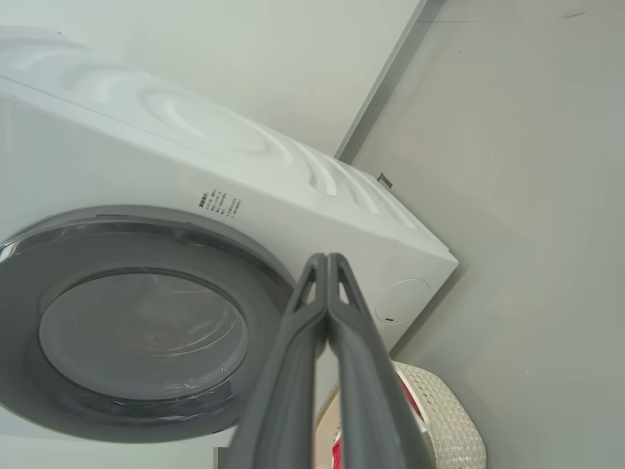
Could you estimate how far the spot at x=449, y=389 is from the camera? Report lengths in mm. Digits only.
529
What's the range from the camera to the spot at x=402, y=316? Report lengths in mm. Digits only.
565
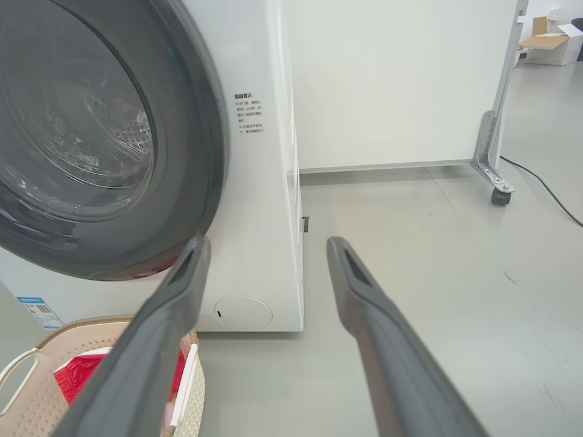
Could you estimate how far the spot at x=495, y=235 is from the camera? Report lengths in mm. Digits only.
847
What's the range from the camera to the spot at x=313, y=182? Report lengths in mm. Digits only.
1240
